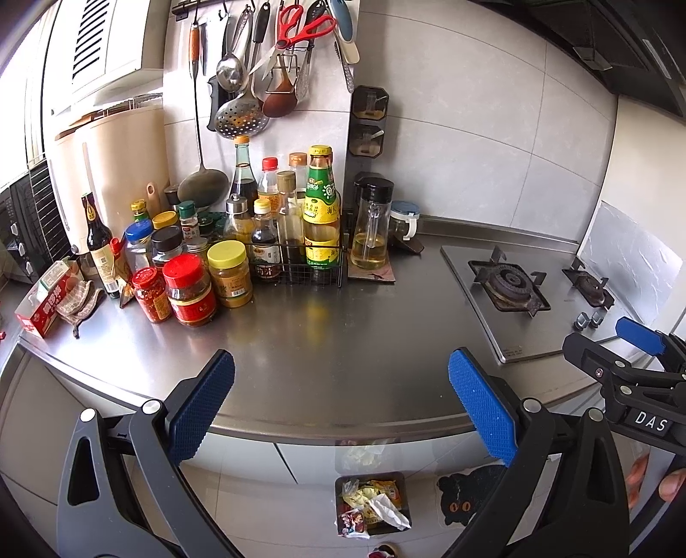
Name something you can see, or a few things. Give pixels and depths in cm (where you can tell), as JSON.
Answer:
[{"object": "steel counter", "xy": [343, 344], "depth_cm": 42.4}, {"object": "red box", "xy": [46, 304]}, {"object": "oil jug", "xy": [369, 228], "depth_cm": 52.1}, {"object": "small dark trash bin", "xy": [401, 481], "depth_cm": 60.2}]

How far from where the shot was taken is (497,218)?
770 millimetres

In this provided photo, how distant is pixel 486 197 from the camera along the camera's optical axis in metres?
0.72

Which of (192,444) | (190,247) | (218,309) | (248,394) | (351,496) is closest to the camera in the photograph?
(192,444)

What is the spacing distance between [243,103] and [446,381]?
606 mm

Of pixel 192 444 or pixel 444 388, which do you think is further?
pixel 444 388

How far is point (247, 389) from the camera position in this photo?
1.105 ft

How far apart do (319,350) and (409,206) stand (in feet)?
1.48

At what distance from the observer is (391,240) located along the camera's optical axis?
675mm

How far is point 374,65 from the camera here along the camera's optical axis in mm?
500

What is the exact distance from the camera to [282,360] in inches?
15.18

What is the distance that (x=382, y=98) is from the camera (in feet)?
1.61

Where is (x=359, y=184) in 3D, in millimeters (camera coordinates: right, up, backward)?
(30, 175, -482)

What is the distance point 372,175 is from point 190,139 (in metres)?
0.47

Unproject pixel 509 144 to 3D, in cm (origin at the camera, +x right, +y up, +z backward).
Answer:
(50.9, 40.2, -61.3)

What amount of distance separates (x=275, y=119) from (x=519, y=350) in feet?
2.22

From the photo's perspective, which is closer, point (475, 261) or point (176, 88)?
point (176, 88)

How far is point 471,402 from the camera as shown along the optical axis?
89 mm
